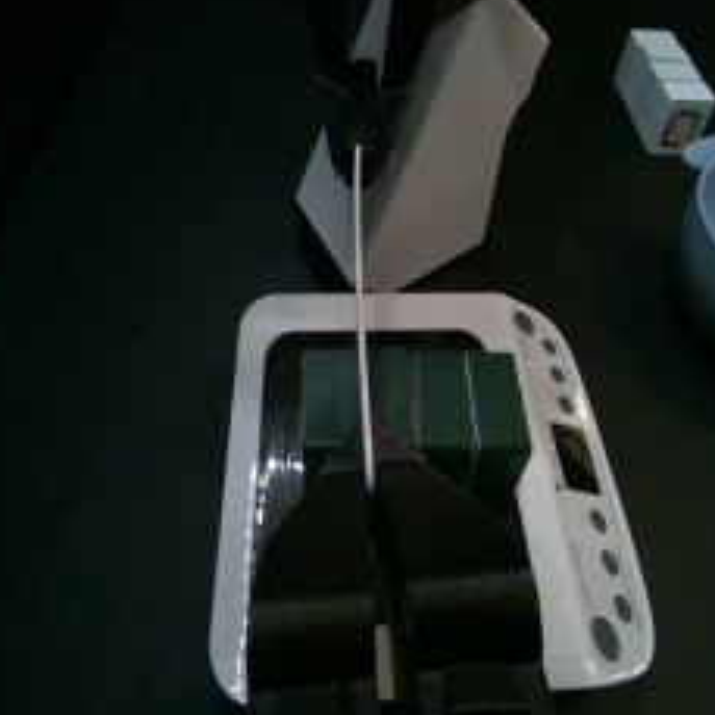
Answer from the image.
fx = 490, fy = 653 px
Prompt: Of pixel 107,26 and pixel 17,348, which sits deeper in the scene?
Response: The more distant is pixel 107,26.

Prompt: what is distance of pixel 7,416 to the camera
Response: The depth is 9.8 in.

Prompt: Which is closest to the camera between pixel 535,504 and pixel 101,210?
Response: Should be pixel 535,504.

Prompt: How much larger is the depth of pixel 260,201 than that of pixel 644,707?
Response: 5.8 in farther.

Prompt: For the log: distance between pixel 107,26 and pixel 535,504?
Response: Roughly 19.0 in.

